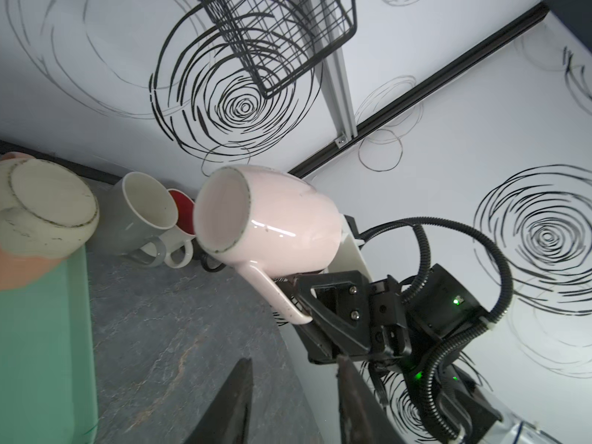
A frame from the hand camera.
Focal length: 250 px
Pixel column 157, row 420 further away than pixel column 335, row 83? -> No
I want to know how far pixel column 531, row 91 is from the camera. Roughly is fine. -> Approx. 24in
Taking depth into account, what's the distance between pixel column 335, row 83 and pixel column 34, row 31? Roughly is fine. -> Approx. 16in
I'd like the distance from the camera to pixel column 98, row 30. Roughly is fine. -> Approx. 11in
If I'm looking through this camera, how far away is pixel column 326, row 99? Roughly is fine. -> Approx. 22in
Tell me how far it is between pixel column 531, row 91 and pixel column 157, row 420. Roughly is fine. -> Approx. 38in
